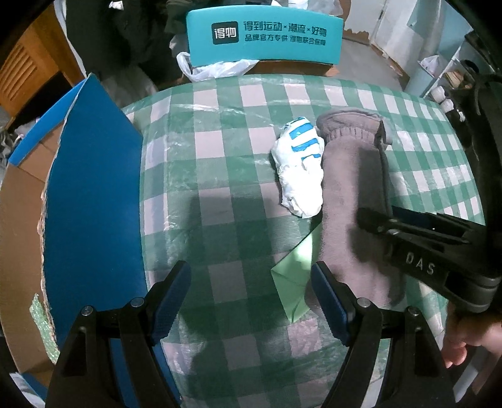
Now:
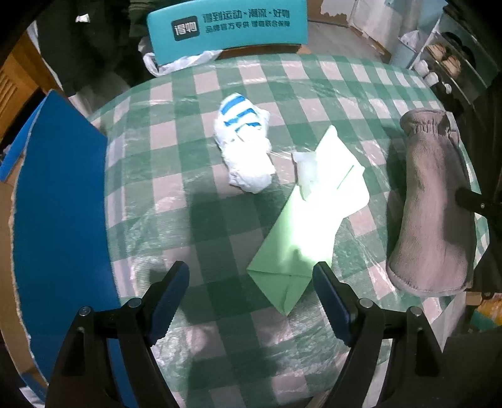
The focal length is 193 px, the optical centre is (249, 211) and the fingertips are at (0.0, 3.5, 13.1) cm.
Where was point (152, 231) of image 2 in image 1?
[197, 244]
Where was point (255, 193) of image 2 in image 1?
[303, 218]
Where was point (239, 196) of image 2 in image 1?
[286, 218]
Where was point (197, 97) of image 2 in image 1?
[244, 109]
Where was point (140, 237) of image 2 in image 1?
[184, 250]
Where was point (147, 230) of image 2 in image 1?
[191, 243]
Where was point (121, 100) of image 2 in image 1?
[160, 99]
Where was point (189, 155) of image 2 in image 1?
[236, 170]
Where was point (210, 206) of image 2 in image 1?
[256, 224]
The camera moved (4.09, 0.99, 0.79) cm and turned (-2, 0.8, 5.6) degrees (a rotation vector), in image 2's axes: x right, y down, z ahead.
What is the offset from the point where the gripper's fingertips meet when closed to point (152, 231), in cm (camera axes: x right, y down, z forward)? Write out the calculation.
In image 1: (197, 244)
Lens distortion: too large to triangulate
Estimated depth: about 15.6 cm
Right of the camera: about -8.7 cm
Down from the camera: about 1.8 cm
From the fingertips = (right, down, depth) - fingertips = (-8.7, 1.8, 15.6) - (0.0, 3.5, 13.1) = (-8.7, -1.7, 2.5) cm
If I closed now, would that point be between the fingertips? no
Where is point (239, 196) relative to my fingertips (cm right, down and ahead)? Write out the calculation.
In image 1: (286, 218)
Lens distortion: small
Corrected for the turn = (286, 218) rotated by (2, -0.8, -5.6) degrees = (283, 208)
Parallax in x = 283 - 239 = 44 px
Pixels from centre = 283 - 249 = 34 px
Depth = (focal length * move right - pixels from centre * move ahead) / parallax = (193 * 4.09 - 34 * 0.79) / 44 = (789.37 - 26.86) / 44 = 762.51 / 44 = 17.3 cm
Right of the camera = (x - centre x) * depth / focal length = (239 - 249) * 17.3 / 193 = -0.9 cm
Down from the camera = (y - centre y) * depth / focal length = (196 - 211) * 17.3 / 193 = -1.3 cm
From the fingertips = (right, down, depth) - fingertips = (-0.9, -1.3, 17.3) - (0.0, 3.5, 13.1) = (-0.9, -4.8, 4.2) cm
If I closed now, would that point be between the fingertips? no
